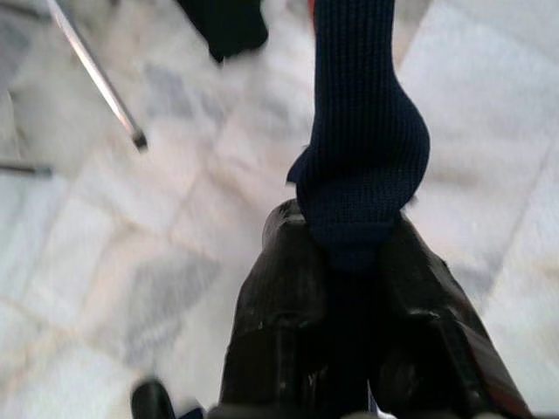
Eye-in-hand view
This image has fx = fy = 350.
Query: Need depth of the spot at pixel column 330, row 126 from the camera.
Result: 2.5 inches
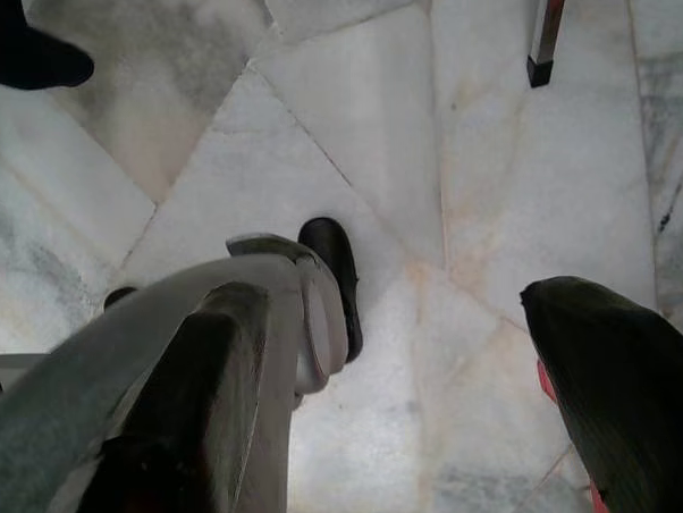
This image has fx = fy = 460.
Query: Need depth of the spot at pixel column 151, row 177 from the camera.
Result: 24.2 inches
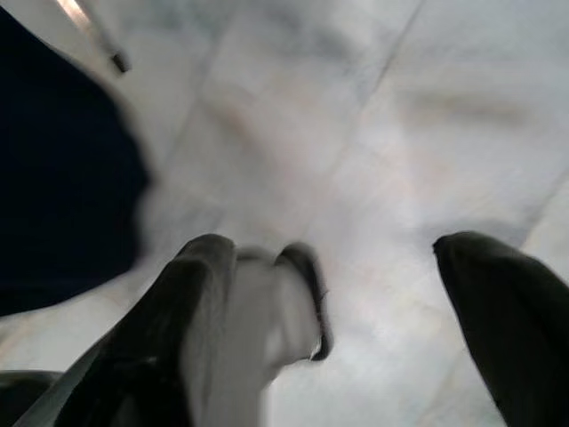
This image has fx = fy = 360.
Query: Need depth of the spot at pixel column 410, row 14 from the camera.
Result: 23.5 inches
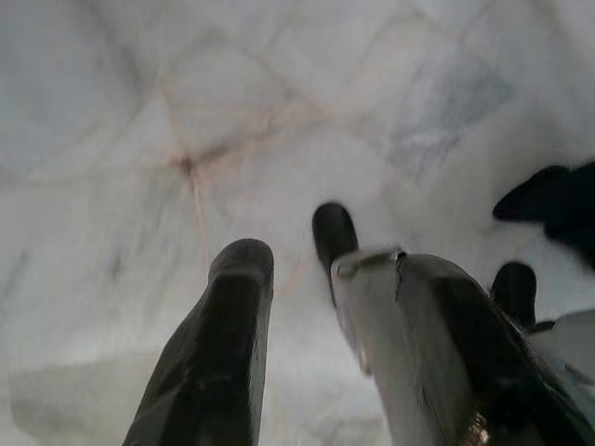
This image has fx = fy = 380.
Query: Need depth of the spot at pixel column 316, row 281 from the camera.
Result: 25.5 inches
